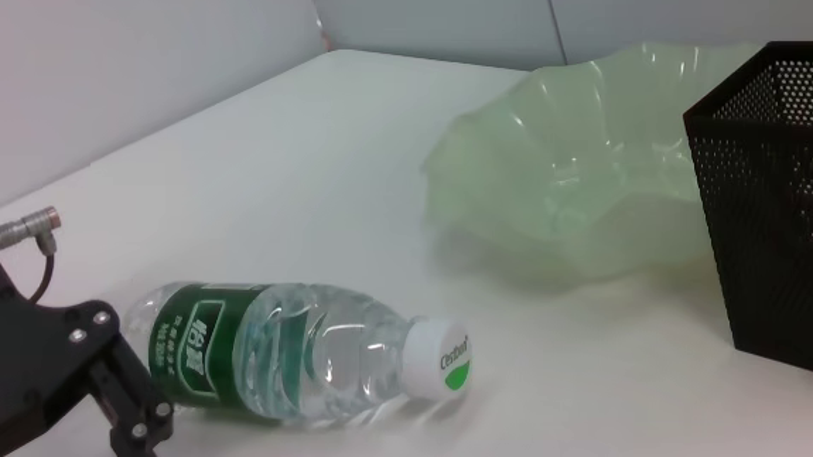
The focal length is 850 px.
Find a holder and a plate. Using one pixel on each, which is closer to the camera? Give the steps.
Holder: pixel (808, 215), depth ≈ 30.3 cm
Plate: pixel (595, 188), depth ≈ 52.0 cm
Compare the depths: 30.3 < 52.0
Closer to the camera: holder
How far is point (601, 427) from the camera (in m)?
0.342
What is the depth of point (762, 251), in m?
0.324
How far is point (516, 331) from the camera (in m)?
0.414
